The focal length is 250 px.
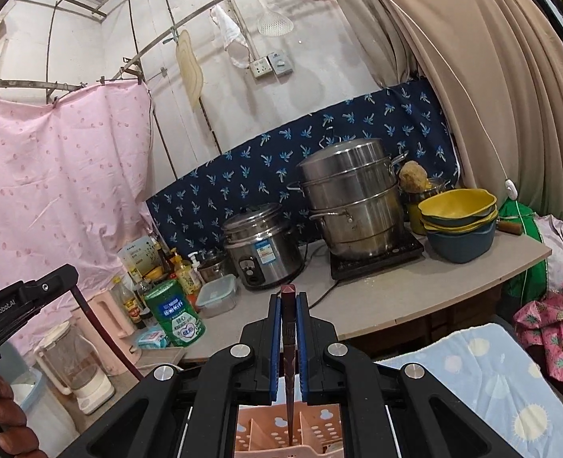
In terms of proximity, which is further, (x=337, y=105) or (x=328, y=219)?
(x=337, y=105)

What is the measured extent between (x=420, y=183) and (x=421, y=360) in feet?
1.827

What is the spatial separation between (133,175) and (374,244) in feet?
3.666

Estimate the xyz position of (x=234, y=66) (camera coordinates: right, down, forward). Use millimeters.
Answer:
(-235, -799, 1016)

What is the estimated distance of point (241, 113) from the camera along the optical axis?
107.9cm

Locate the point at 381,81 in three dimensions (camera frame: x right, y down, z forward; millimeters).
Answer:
(447, -676, 918)

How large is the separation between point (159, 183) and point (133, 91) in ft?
1.795

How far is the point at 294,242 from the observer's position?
896 millimetres

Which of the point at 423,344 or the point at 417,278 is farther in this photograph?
the point at 423,344

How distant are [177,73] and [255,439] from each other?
1471 mm

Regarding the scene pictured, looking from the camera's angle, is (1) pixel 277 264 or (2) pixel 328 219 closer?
(2) pixel 328 219

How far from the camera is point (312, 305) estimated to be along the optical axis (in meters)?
0.647

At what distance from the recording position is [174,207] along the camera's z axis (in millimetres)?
1159

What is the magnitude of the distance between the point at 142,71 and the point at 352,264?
1.481 metres

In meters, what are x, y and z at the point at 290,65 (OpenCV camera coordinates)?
(0.035, -0.758, 0.966)

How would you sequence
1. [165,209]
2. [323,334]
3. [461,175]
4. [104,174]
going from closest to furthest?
[323,334], [461,175], [104,174], [165,209]

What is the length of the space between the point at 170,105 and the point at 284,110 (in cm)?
61.6

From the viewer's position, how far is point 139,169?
3.581 ft

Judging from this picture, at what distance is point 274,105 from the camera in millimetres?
1049

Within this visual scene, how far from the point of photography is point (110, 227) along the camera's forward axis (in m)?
0.927

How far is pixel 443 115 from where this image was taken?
0.759 metres

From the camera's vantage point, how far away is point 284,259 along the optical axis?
0.844 metres

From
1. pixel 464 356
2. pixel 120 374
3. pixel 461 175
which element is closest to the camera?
pixel 464 356
